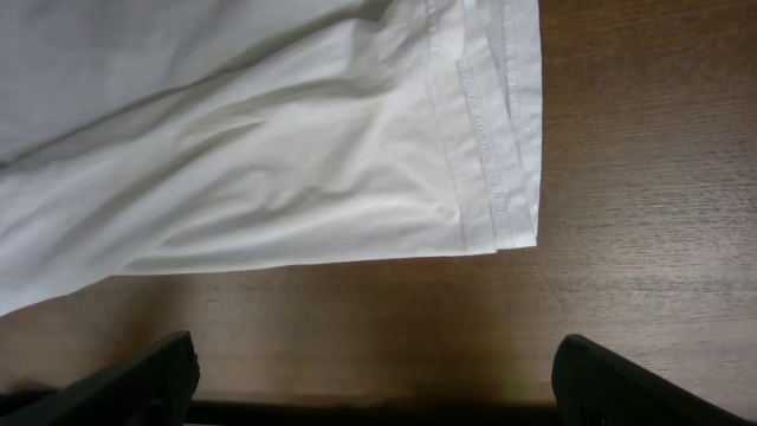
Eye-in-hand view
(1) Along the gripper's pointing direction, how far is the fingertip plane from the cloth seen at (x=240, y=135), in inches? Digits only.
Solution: 8.0
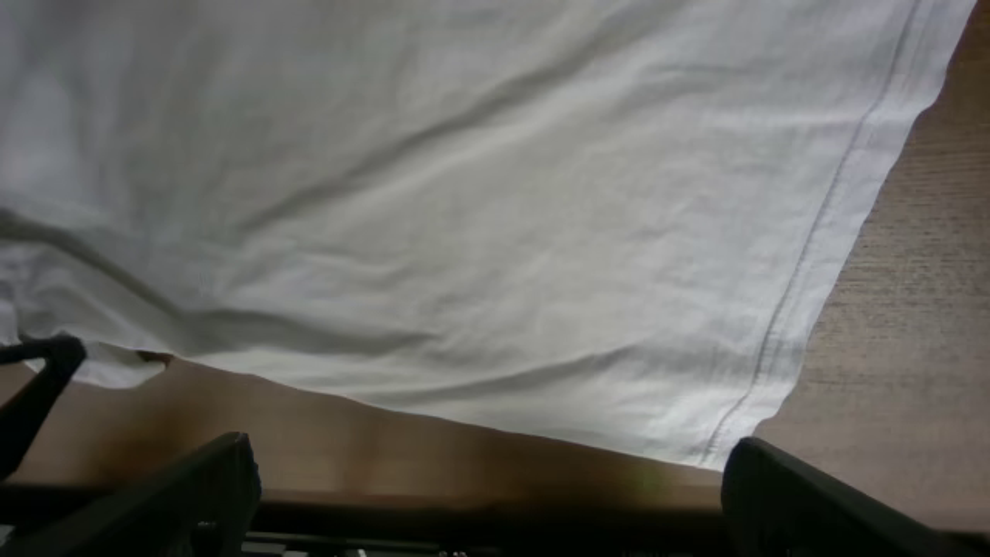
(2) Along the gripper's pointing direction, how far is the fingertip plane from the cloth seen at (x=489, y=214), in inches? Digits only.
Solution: 6.6
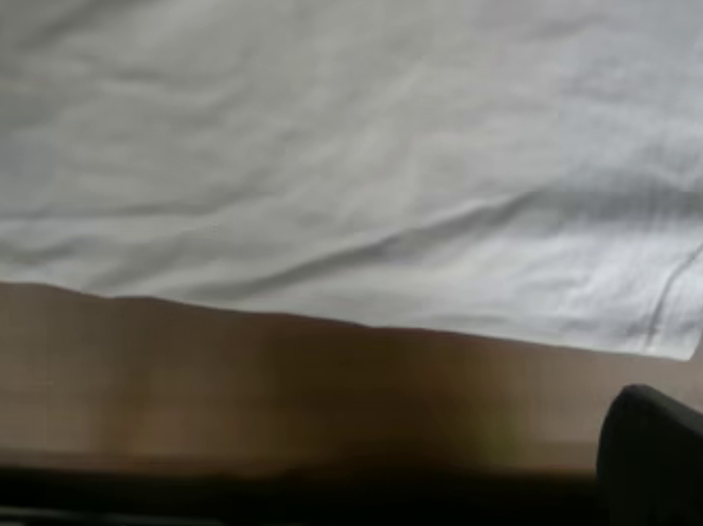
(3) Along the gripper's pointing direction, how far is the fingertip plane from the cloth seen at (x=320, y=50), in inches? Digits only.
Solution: 7.6
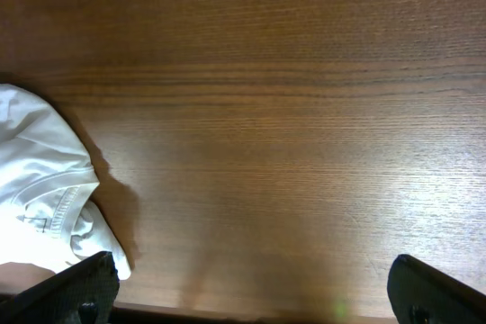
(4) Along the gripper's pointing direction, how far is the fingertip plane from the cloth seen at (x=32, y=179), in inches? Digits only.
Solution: 7.5
